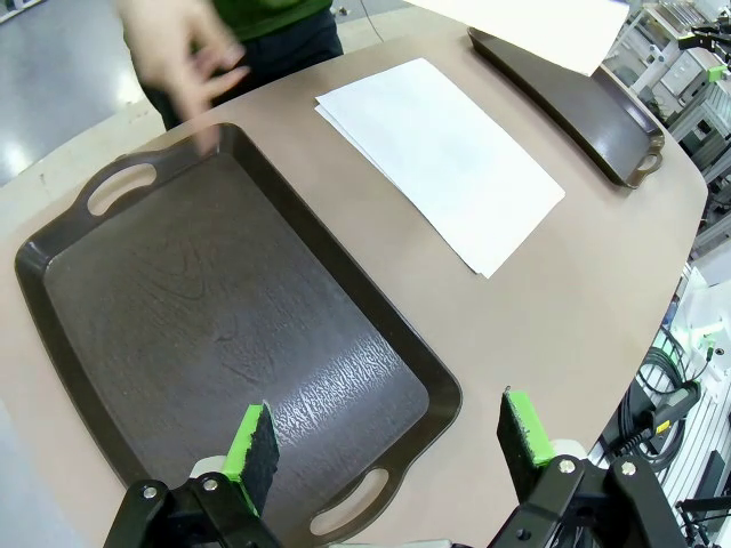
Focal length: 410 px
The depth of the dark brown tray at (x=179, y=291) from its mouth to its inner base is 1.9 cm.
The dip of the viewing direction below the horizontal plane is 64 degrees.
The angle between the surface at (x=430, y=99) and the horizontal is 0 degrees.
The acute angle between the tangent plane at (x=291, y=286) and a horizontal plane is 1 degree.
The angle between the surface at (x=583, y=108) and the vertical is 90 degrees.
